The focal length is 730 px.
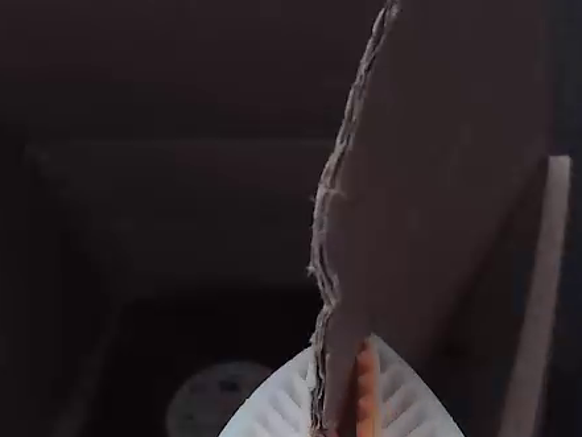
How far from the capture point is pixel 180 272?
282mm

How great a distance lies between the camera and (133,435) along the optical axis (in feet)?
0.868

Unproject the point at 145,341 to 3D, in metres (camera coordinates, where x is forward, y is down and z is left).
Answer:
(0.282, 0.048, 0.058)

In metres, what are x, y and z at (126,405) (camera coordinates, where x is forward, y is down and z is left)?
(0.271, 0.073, 0.066)

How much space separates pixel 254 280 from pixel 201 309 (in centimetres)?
2.4

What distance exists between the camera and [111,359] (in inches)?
11.15

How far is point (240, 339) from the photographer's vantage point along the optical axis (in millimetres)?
268

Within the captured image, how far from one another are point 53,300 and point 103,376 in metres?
0.039

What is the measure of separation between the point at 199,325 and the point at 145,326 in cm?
2.5

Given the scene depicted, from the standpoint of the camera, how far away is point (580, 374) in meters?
0.224

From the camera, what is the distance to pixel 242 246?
26.7cm

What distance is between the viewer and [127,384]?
0.903ft

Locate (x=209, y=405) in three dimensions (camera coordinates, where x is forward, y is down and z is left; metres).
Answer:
(0.260, 0.069, 0.031)

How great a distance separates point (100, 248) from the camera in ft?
0.916

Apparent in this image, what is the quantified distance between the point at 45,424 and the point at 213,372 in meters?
0.074

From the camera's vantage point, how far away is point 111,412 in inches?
10.71

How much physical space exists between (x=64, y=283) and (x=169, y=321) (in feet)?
0.149
